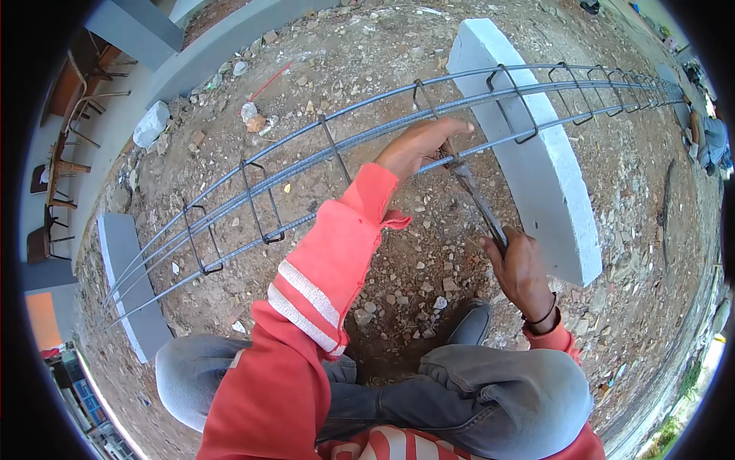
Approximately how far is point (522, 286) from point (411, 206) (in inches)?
13.01

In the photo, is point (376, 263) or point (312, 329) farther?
point (376, 263)

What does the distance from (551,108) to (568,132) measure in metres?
0.336

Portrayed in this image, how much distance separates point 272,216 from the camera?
0.577 metres

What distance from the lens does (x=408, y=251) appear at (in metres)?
0.552

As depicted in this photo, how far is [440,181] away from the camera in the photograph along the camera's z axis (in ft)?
1.758

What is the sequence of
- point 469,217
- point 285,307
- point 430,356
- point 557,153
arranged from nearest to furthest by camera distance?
1. point 285,307
2. point 557,153
3. point 430,356
4. point 469,217

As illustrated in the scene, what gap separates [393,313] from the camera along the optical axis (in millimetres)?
557

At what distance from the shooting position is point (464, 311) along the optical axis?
1.750 feet

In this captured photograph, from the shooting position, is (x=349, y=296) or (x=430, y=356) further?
(x=430, y=356)

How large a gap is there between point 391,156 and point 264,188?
0.681 ft

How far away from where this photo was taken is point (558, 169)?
319 mm

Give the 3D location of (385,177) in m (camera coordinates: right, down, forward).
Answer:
(0.005, -0.062, 0.262)

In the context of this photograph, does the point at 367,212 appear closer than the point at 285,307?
No

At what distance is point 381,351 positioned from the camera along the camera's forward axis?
1.844 feet

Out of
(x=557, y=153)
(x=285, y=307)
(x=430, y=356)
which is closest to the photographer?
(x=285, y=307)

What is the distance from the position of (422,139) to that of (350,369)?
0.472 metres

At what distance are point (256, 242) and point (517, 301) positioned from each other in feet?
1.289

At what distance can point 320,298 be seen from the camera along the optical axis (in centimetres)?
22.3

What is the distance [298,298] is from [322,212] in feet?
0.311

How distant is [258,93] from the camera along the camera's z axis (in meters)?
0.565

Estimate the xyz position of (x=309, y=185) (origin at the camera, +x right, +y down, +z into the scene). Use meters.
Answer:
(-0.181, -0.119, 0.569)

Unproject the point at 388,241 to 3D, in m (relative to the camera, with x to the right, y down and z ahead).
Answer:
(0.018, 0.021, 0.555)
